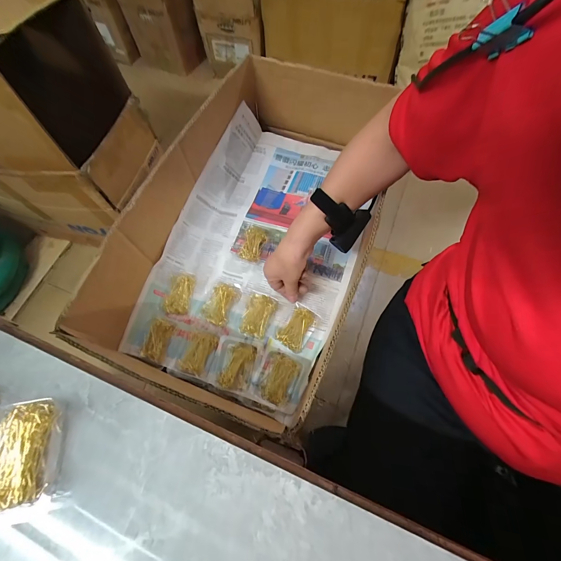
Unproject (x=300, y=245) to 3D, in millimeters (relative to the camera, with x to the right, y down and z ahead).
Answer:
(30, -51, 429)

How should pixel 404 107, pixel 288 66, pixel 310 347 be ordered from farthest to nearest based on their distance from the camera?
pixel 288 66
pixel 310 347
pixel 404 107

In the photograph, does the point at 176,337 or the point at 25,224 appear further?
the point at 25,224

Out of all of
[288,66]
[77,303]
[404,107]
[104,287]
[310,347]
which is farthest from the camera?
[288,66]

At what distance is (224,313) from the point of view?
1.714 ft

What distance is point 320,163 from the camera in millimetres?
650

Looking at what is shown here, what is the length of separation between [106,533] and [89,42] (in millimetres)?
1115

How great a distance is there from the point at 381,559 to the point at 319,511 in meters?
0.051

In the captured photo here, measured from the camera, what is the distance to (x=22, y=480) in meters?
0.228

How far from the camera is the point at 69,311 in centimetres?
38.4

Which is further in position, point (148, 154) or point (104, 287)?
point (148, 154)

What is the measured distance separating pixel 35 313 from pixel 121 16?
1.799m

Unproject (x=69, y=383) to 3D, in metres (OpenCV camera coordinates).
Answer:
(-0.195, 0.095, 0.273)

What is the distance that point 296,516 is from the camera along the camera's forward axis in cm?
22.2

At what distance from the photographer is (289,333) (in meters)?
0.510

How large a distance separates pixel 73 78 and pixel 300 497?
3.951ft

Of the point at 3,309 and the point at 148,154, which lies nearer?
the point at 148,154

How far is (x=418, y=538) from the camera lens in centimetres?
21.3

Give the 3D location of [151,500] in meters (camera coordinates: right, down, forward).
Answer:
(-0.102, 0.173, 0.234)

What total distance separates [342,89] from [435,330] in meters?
0.463

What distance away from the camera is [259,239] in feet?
1.899

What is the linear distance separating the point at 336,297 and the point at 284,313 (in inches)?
3.92

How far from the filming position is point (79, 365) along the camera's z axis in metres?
0.291
